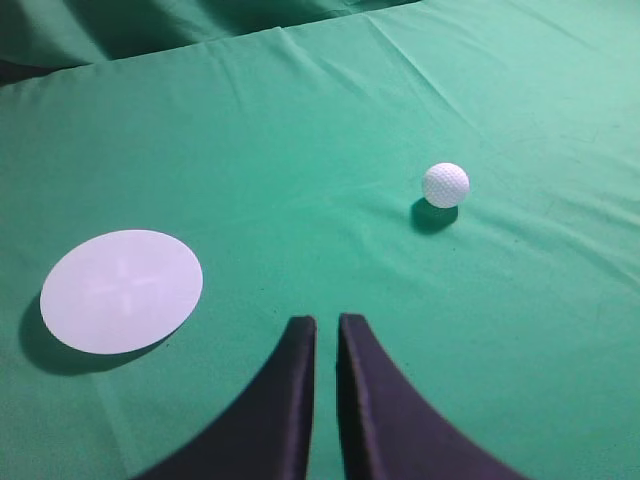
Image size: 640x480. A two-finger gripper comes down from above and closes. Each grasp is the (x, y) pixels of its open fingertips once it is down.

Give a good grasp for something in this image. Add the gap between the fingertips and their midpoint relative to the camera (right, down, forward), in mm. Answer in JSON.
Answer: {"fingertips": [[420, 180], [468, 219]], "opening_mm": 62, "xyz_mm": [110, -22, 440]}

